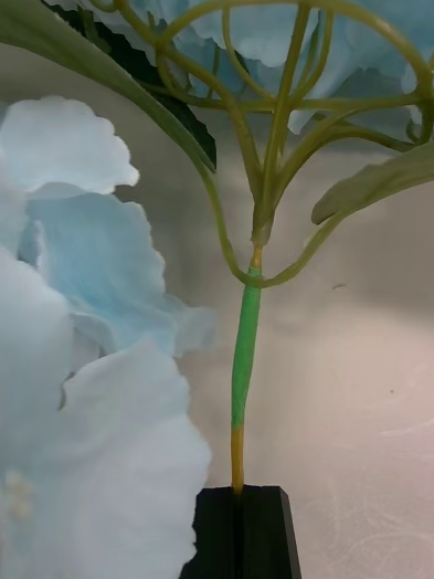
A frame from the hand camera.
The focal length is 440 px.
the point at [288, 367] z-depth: 11.9 cm
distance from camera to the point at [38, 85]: 12.1 cm
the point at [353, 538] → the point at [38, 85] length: 15.3 cm
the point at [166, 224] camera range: 12.0 cm
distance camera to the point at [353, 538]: 11.9 cm
